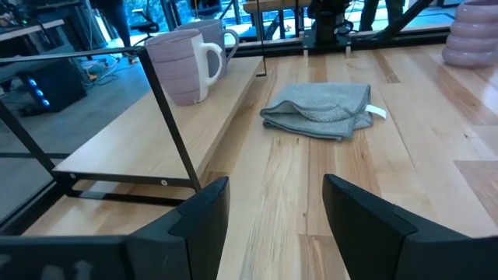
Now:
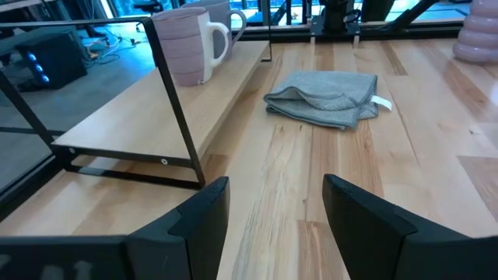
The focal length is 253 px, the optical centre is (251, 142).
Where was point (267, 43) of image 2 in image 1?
[261, 58]
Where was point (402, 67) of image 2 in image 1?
[394, 75]
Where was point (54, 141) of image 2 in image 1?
[55, 168]
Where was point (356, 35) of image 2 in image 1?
[348, 46]
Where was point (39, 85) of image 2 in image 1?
[39, 109]
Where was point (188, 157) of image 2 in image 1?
[187, 177]
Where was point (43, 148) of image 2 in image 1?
[44, 175]
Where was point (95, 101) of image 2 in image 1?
[95, 122]
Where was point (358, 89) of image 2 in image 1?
[352, 99]
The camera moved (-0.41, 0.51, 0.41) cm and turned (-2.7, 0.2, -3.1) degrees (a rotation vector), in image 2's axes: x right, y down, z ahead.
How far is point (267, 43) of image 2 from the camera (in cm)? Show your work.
Match in image 1: (261, 58)
Lens distortion: small
With the camera's turn undone = (261, 58) rotated by (2.7, -0.2, 3.1) degrees = (265, 45)
Disparity in x = 265 - 267 = -2 px, too small to triangulate
Estimated depth: about 55.5 cm
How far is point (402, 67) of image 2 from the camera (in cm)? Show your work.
Match in image 1: (394, 75)
Lens distortion: small
With the camera's turn undone = (394, 75) rotated by (2.7, -0.2, 3.1) degrees = (398, 70)
Disparity in x = 398 - 402 = -4 px, too small to triangulate
Estimated depth: about 49.7 cm
